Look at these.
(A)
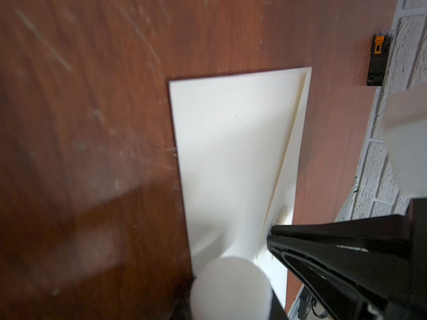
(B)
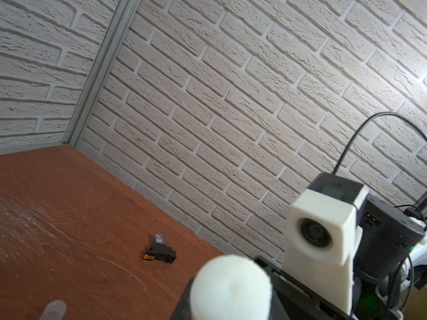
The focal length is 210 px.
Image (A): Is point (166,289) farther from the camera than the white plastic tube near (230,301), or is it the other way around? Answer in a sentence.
I think point (166,289).
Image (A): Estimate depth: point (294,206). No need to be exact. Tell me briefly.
Close to 0.18 m.
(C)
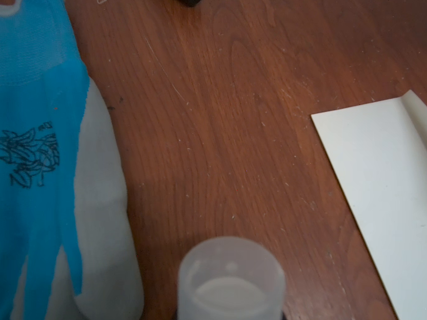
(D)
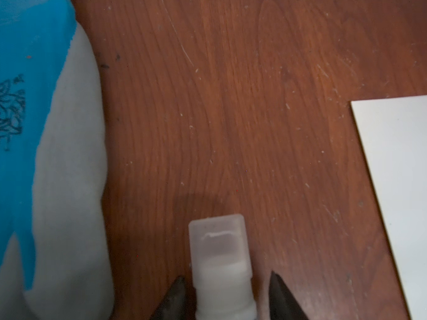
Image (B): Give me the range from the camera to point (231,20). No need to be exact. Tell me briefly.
Roughly 0.58 m.
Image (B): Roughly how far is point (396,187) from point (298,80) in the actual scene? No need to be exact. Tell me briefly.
About 0.43 m apart.
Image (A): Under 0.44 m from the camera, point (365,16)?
yes
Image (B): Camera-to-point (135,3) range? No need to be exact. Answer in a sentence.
I'd estimate 0.61 m.
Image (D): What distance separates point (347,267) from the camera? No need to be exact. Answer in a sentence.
Point (347,267) sits about 0.11 m away.
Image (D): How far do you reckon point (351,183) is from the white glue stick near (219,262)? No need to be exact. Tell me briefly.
Looks like 0.09 m.
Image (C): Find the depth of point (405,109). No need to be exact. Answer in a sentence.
Its depth is about 0.19 m.
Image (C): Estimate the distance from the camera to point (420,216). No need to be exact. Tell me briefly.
Around 0.15 m.
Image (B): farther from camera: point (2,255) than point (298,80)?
no
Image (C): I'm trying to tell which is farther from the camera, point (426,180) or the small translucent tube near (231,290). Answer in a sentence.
Point (426,180) is further.
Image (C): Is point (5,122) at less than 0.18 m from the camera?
yes
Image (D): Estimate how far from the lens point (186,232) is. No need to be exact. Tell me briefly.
Maybe 0.10 m.
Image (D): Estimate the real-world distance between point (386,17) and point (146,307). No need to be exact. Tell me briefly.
Roughly 0.24 m.
